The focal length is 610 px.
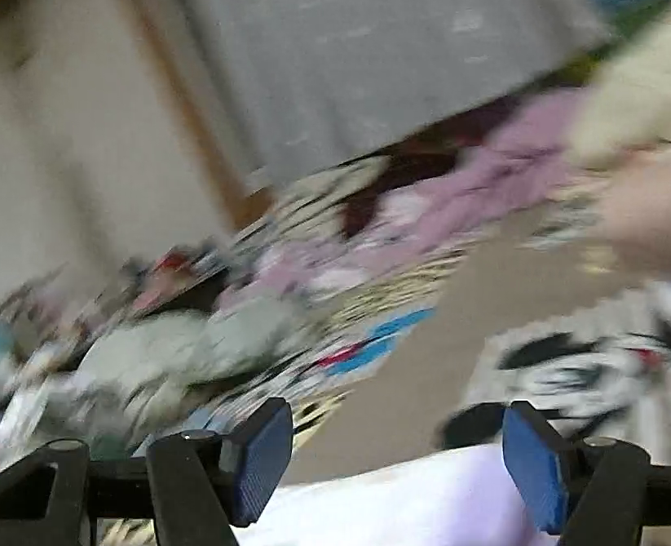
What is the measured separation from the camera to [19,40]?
7.978 ft

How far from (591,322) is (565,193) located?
27.26 inches

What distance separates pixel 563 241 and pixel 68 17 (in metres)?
2.33

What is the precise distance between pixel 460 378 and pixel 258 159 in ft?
5.67

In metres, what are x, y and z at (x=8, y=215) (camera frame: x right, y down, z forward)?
(-1.330, -0.228, 2.193)

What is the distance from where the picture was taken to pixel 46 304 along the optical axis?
212.1 centimetres

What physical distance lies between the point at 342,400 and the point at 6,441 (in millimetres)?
558

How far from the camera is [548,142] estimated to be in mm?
1242

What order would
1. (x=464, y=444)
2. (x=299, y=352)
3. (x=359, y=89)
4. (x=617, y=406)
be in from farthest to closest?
(x=359, y=89) → (x=299, y=352) → (x=464, y=444) → (x=617, y=406)

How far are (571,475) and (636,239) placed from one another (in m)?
0.26

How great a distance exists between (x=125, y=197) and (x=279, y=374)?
171.5cm

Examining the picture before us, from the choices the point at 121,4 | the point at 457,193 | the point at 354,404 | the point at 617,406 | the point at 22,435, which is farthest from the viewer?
the point at 121,4

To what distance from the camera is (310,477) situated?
474 mm

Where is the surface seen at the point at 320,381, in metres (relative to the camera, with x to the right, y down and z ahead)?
(-0.020, 0.137, 0.760)

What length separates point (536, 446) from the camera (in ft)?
0.35

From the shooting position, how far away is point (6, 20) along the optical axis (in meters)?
2.41

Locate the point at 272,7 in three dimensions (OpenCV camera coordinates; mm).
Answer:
(-210, -826, 1769)

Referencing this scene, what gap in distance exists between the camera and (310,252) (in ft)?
5.15

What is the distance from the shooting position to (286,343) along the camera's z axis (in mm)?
1041

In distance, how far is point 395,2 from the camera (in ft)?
5.27

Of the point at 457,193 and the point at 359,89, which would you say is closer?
the point at 457,193

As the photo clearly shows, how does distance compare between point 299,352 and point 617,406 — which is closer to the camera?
point 617,406

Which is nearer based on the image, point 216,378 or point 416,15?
point 216,378
